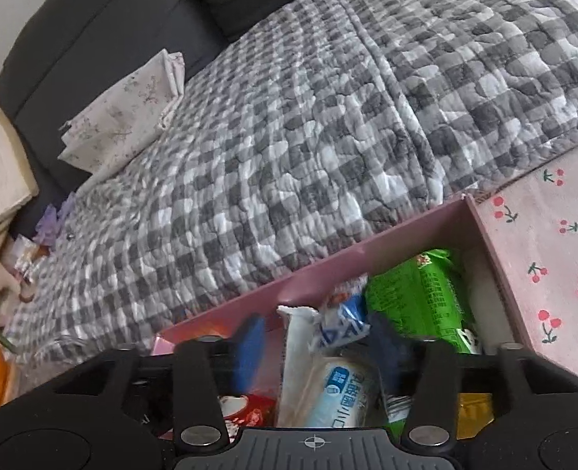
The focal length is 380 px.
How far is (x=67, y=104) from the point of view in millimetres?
717

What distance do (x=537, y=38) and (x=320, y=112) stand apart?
157 millimetres

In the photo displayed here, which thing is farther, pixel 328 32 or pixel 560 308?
pixel 328 32

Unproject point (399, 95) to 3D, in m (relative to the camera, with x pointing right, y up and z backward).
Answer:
(0.066, 0.085, -0.220)

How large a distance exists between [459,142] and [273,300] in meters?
0.149

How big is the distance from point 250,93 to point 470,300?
30.7 cm

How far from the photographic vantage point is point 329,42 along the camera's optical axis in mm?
355

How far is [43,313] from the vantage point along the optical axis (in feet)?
1.604

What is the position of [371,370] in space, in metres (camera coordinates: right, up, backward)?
(0.040, -0.068, -0.184)

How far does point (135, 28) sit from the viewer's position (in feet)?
2.054

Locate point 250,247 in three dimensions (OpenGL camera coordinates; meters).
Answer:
(-0.026, -0.009, -0.263)

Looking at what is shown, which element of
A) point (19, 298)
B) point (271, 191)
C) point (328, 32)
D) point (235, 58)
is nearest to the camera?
point (271, 191)

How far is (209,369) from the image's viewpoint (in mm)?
79

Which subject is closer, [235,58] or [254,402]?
[254,402]

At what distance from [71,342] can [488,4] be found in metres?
0.513

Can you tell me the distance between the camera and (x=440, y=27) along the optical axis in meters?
0.243

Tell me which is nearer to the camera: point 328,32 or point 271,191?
point 271,191

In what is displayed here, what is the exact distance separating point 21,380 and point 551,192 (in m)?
0.466

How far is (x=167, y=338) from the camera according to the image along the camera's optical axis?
289mm

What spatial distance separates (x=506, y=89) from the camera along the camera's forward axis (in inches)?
7.56

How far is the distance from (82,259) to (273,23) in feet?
1.404

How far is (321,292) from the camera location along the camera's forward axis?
23.3 cm

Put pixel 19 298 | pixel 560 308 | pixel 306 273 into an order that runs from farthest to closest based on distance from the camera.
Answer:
pixel 19 298 > pixel 306 273 > pixel 560 308
